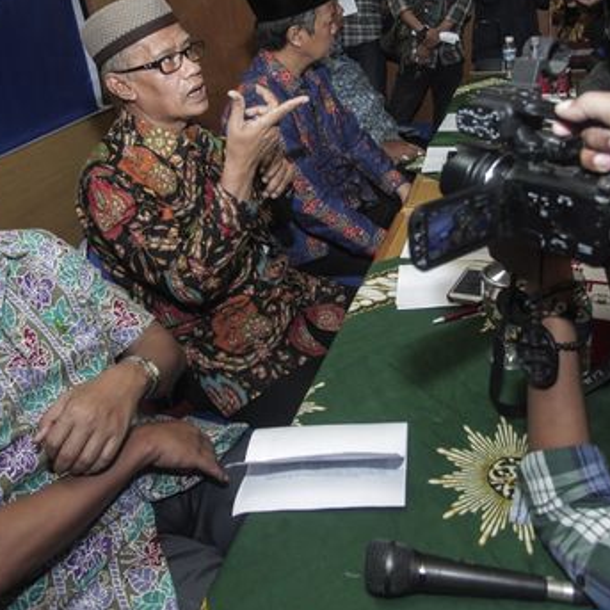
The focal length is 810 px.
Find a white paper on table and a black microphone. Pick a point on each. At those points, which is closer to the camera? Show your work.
White paper on table: at (324, 479), depth ≈ 97.2 cm
Black microphone: at (456, 577), depth ≈ 82.0 cm
Comparison: 82.0 < 97.2
Answer: black microphone
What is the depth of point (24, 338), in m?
1.160
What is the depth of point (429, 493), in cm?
95.6
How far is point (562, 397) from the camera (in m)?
0.911
